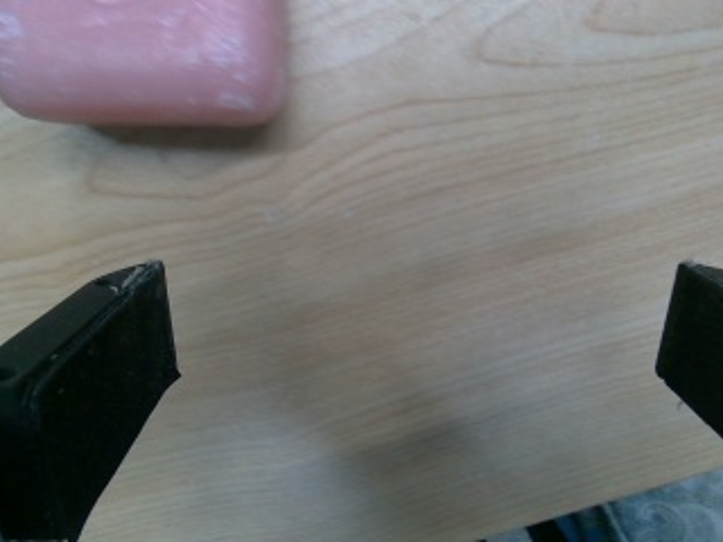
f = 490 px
which is nearer, the point at [315, 263] or the pink soap at pixel [134, 57] The pink soap at pixel [134, 57].
which is nearer, the point at [297, 44] or the point at [694, 281] The point at [694, 281].
how far apart the pink soap at pixel [134, 57] and the point at [297, 44]
Give it in mm. 41 mm.
Would the point at [12, 179] be more than 200 mm from the camera in this shot? Write 1 for yes and 0 for no. 0
how far apart the point at [450, 195] and the point at [315, 263]
Give it in mm. 38 mm.
Please tell me the depth of the point at [450, 195] as seen from the camera. Give it in mm. 122 mm.
Let me know the depth of the point at [310, 62]. Give it in mm. 115 mm.
